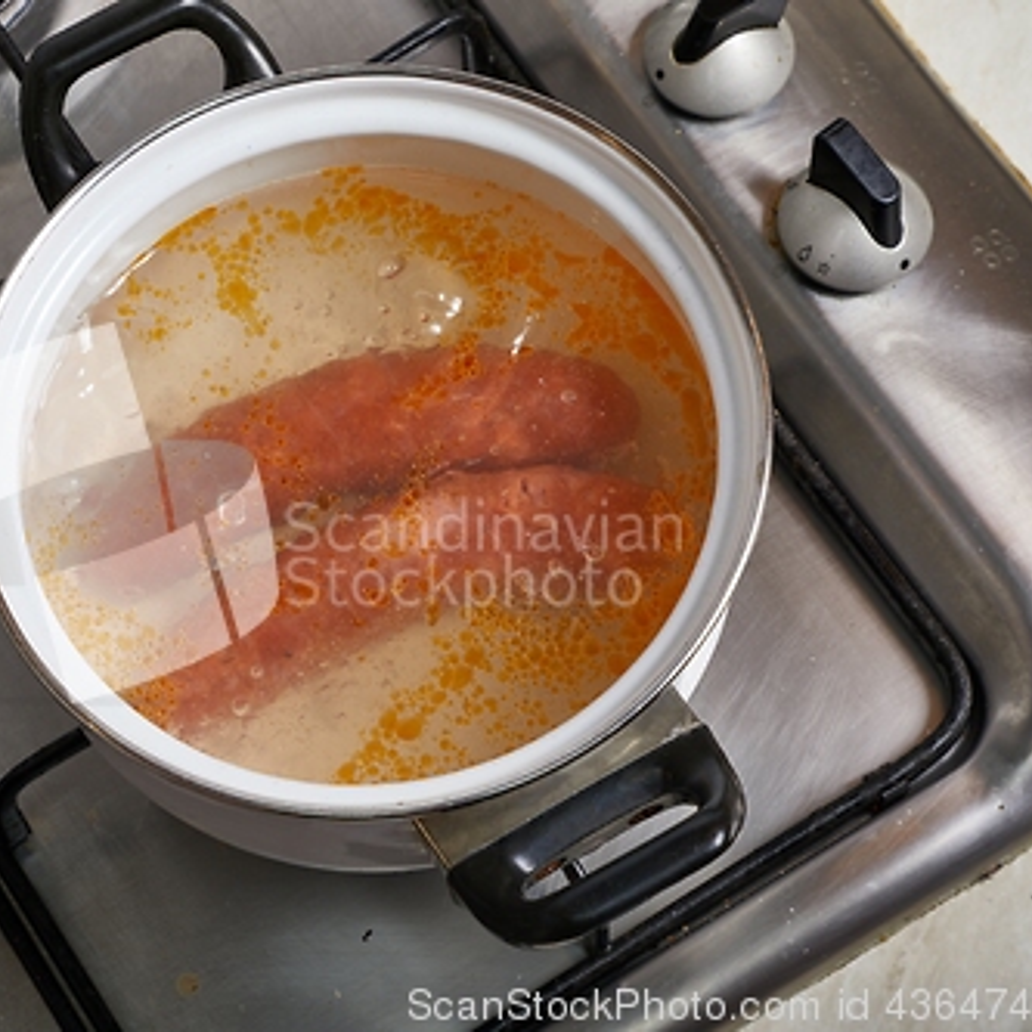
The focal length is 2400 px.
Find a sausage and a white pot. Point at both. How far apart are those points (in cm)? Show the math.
Sausage: pixel (429, 571), depth ≈ 63.4 cm
White pot: pixel (292, 150), depth ≈ 65.2 cm
Offset in the image plane ≈ 12.0 cm
Depth offset = 65.2 − 63.4 = 1.8 cm
Straight-line distance = √(offset in the image plane² + depth offset²) = √(12.0² + 1.8²) = 12.1 cm
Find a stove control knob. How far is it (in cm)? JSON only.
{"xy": [853, 215], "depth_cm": 64.1}
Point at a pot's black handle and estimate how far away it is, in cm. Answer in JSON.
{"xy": [599, 822], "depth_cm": 58.0}
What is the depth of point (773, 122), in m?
0.669
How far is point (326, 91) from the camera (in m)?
0.637
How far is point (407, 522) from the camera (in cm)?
63.7
